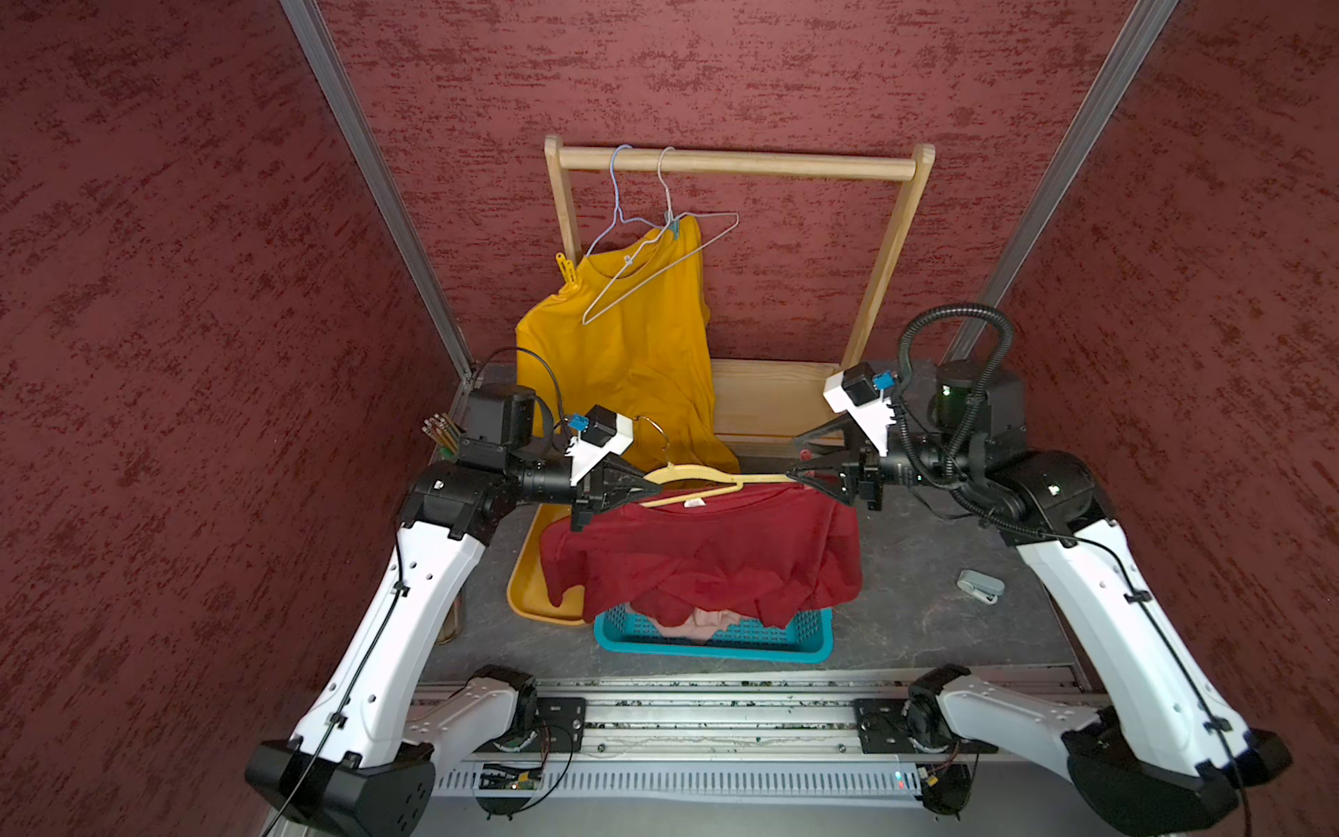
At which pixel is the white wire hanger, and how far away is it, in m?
(692, 252), 0.914 m
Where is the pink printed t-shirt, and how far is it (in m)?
(702, 625), 0.808 m
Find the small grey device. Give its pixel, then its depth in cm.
(972, 584), 87.8 cm
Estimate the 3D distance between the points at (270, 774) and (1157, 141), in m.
1.223
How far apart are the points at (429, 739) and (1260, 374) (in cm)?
99.0
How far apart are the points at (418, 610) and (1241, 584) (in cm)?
91.8
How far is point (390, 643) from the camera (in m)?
0.404
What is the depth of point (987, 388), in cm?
43.5
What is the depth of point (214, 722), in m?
0.607
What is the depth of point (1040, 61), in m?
0.770
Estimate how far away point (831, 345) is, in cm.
120.3
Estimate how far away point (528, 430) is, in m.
0.543
